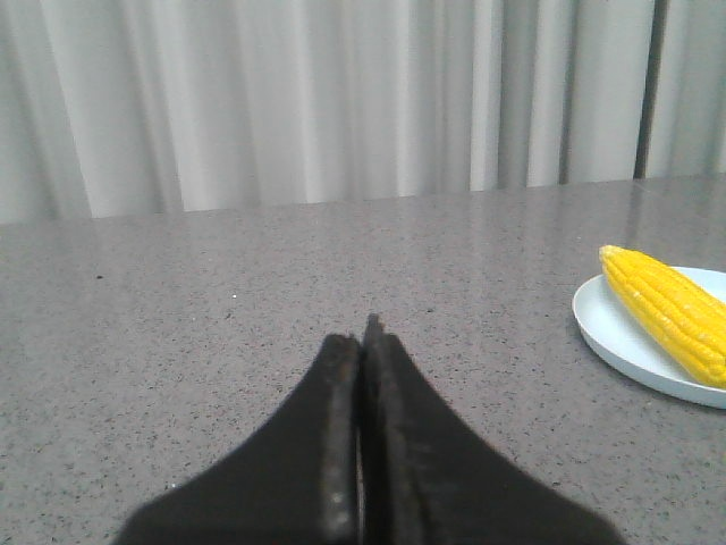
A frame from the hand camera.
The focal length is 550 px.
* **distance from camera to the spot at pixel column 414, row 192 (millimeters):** 807
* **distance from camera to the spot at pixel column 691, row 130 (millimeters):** 820
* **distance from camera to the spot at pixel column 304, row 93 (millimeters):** 737
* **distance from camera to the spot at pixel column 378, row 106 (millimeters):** 768
